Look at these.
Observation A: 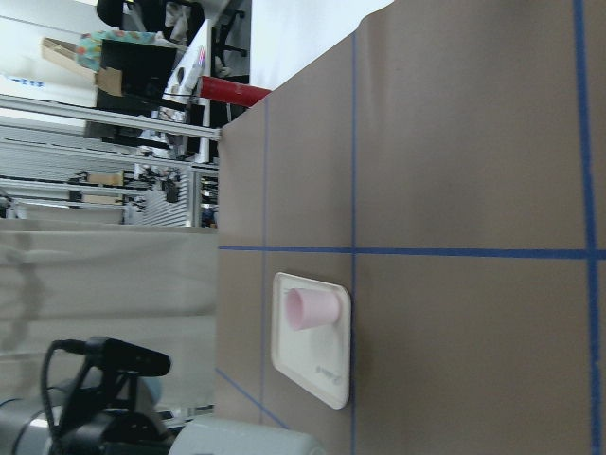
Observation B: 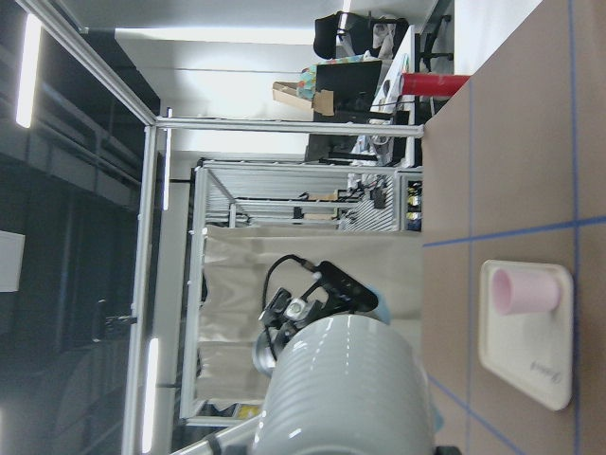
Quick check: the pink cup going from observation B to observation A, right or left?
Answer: Left
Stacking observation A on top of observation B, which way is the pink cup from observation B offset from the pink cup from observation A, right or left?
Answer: Right
